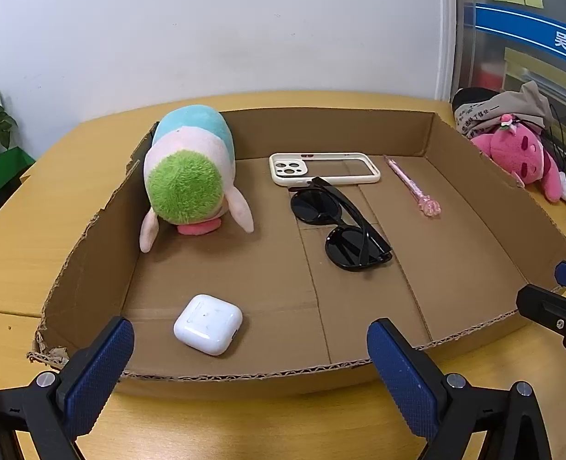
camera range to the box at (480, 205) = 30.9 centimeters
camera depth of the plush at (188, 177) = 20.4 centimeters
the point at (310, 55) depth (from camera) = 75.1 centimeters
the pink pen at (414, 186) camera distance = 33.7 centimeters
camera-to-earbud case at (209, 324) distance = 17.9 centimeters
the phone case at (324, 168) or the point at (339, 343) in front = the point at (339, 343)
